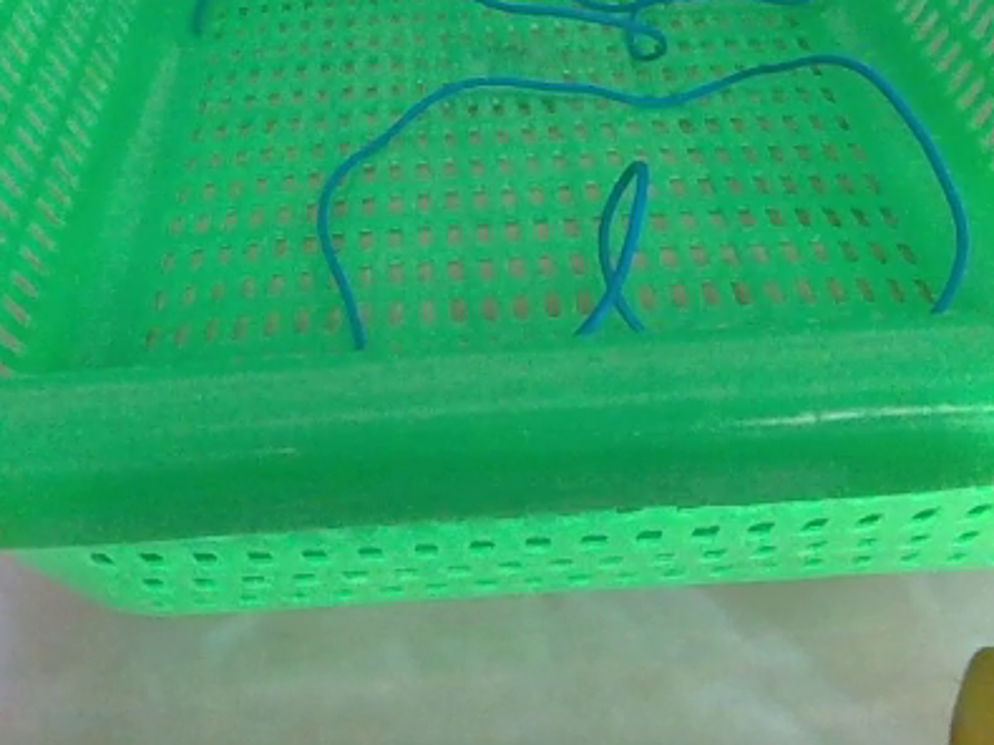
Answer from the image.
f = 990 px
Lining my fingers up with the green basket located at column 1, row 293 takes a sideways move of 8.8 cm to the left.
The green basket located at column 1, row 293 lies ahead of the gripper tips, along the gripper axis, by 10.5 cm.
